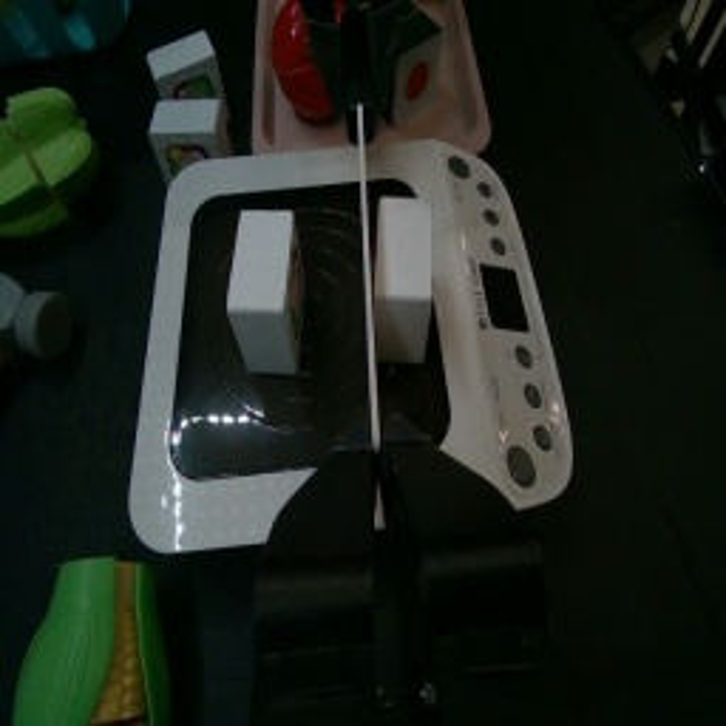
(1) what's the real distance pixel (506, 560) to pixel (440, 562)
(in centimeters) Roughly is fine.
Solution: That's roughly 1cm.
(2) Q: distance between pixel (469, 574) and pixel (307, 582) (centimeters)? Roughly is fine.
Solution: 3cm
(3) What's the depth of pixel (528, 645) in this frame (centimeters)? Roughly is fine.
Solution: It's roughly 7cm from the lens.
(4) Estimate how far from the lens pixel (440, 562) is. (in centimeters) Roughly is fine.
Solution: I'd estimate 8cm.
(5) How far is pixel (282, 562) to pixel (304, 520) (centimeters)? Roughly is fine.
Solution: Around 1cm.
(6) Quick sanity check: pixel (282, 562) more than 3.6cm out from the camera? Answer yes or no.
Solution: yes
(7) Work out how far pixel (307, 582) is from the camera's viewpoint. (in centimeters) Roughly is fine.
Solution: About 7cm.
